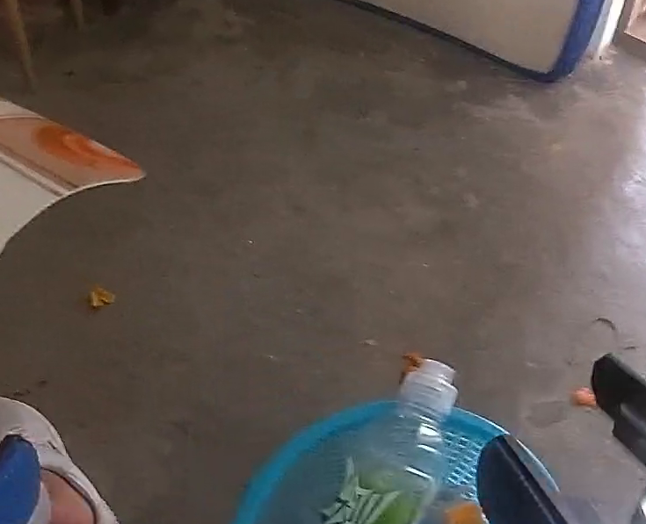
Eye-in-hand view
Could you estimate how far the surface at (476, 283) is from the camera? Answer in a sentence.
The surface at (476, 283) lies at roughly 0.79 m from the camera.
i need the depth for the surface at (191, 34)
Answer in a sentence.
The camera depth at the surface at (191, 34) is 1.29 m.
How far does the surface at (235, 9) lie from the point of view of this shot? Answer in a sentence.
The depth of the surface at (235, 9) is 1.41 m.
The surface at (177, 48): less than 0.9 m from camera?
no
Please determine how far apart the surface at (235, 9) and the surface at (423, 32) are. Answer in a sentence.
Between the surface at (235, 9) and the surface at (423, 32), the distance is 0.53 m.
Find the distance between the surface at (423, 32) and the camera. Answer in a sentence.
The distance from the camera to the surface at (423, 32) is 1.37 m.
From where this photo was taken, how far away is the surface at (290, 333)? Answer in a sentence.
The surface at (290, 333) is at a depth of 0.71 m.
